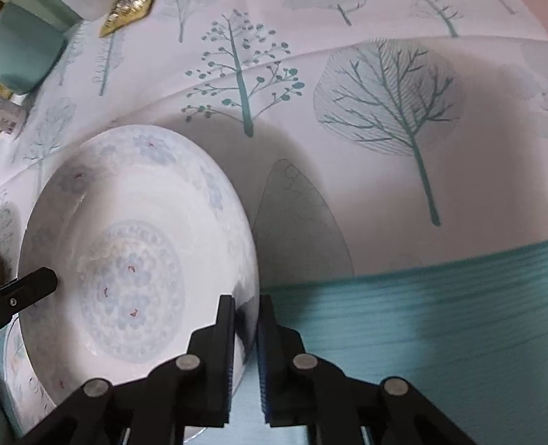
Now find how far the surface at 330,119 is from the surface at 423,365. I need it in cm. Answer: 14.5 cm
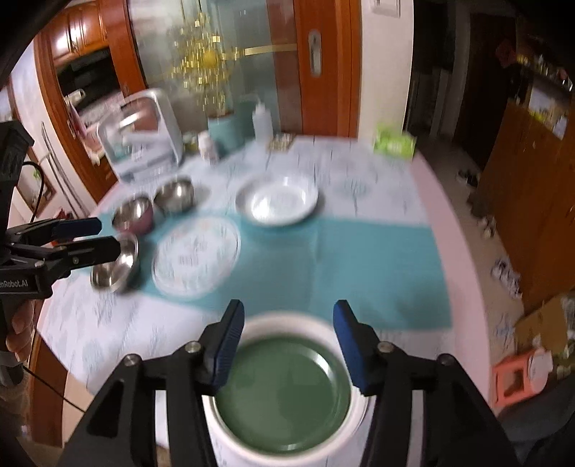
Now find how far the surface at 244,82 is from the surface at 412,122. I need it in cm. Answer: 275.1 cm
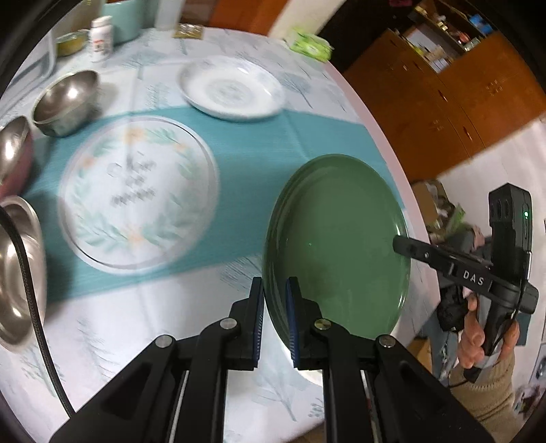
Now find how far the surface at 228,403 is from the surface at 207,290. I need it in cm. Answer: 13.3 cm
